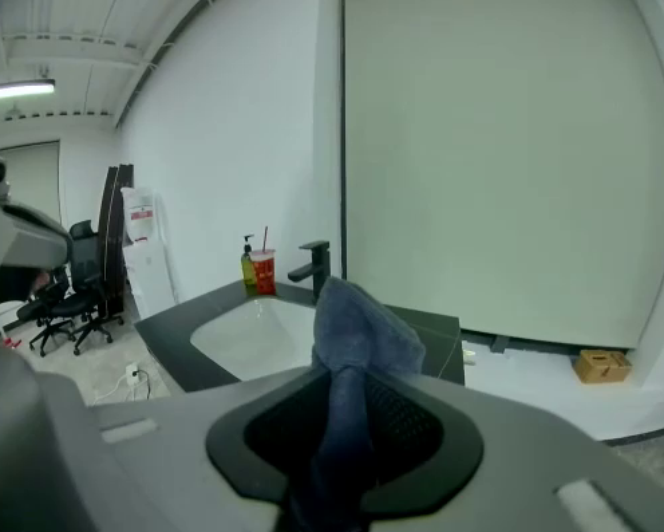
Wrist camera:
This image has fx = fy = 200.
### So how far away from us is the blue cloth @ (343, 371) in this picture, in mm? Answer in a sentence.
In camera coordinates, the blue cloth @ (343, 371) has a depth of 96 millimetres.

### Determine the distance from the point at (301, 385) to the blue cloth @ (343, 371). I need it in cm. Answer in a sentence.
The segment joining the point at (301, 385) and the blue cloth @ (343, 371) has a length of 2.6 centimetres.

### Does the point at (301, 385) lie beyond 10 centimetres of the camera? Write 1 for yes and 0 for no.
0

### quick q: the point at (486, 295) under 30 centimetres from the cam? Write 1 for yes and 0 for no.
0

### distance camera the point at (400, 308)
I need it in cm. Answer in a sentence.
The range from the camera to the point at (400, 308) is 51.8 centimetres.

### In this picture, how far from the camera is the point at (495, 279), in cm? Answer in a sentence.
The point at (495, 279) is at a depth of 59.1 centimetres.

